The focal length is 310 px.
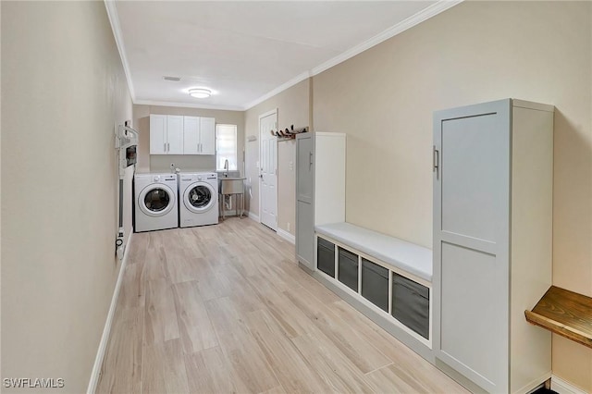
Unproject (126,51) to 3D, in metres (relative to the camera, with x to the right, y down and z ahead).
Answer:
(-1.98, -1.70, 3.65)

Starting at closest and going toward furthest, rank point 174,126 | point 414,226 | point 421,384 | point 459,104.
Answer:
point 421,384 < point 459,104 < point 414,226 < point 174,126

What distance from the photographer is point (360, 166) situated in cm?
354

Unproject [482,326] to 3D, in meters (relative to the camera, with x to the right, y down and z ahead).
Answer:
(1.05, 0.73, 1.77)

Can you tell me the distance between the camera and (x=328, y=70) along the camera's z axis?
4.04m

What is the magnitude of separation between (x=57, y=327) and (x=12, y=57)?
96 centimetres

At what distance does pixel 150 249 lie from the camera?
478cm

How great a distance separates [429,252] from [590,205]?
107 centimetres

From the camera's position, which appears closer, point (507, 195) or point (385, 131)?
point (507, 195)

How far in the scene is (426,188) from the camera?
8.85 ft

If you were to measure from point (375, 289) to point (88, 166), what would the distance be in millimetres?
2270

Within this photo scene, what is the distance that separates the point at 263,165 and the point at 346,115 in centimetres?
295

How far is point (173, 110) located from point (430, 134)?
5.85m

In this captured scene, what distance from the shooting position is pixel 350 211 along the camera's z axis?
12.3 feet

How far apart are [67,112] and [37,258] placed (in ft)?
2.30

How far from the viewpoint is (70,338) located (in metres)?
1.38

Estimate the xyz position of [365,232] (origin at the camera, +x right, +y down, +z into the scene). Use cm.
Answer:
(73, 37, 327)

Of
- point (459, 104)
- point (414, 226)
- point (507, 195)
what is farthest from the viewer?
point (414, 226)

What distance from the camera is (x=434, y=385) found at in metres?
1.91

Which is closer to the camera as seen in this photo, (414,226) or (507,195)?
(507,195)

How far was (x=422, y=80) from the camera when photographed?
2707mm

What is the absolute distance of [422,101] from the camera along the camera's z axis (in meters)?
2.71
